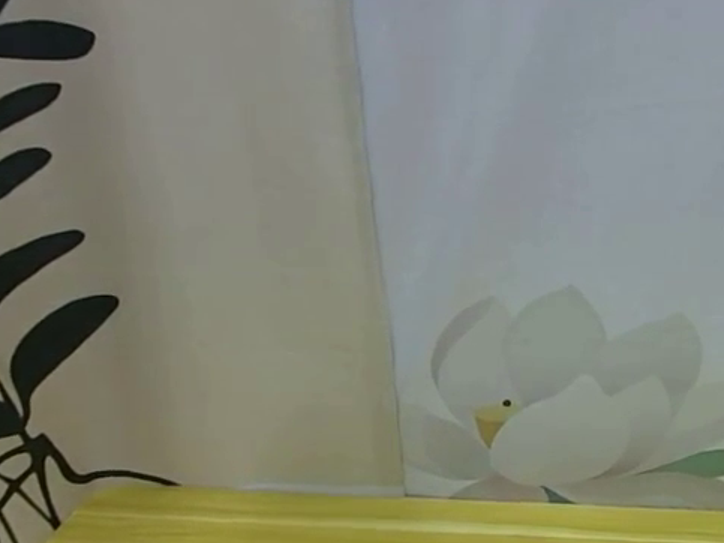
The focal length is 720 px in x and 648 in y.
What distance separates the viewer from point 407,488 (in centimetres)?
84.5

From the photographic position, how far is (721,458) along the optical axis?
2.506 ft

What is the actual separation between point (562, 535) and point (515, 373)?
0.215 m

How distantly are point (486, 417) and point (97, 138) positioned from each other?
50.4 centimetres

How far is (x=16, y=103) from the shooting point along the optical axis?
710 mm

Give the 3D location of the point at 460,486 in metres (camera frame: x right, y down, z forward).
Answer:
(0.117, 0.284, 0.835)

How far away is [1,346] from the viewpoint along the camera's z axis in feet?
2.462

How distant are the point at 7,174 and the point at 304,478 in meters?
0.476

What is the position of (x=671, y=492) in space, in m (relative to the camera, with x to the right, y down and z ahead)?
(0.365, 0.290, 0.796)

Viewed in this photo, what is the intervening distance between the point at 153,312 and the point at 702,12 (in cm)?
61.8

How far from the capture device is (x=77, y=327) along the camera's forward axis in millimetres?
805

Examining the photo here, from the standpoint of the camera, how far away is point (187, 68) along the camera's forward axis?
2.182 feet

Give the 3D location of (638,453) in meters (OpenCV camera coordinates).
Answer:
(0.317, 0.232, 0.779)

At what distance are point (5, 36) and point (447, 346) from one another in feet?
1.664

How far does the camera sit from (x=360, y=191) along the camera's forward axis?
2.227 ft

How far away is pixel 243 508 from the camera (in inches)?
33.27

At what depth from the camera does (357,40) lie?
63.9cm

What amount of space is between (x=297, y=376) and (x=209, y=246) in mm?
182
